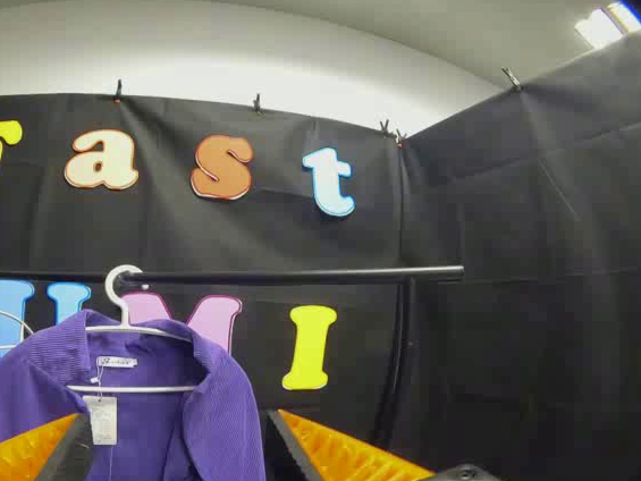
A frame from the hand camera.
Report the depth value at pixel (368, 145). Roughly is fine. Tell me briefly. Roughly 147 centimeters from the viewpoint.
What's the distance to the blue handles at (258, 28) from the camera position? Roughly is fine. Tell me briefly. I don't see the blue handles anywhere in the frame.
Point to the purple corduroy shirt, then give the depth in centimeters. (158, 453), 41 centimeters
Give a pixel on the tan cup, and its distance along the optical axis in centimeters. I'd need a view that shows the tan cup, and this one doesn't.
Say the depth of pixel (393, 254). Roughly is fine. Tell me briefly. 139 centimeters from the camera.
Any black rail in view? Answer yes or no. Yes.
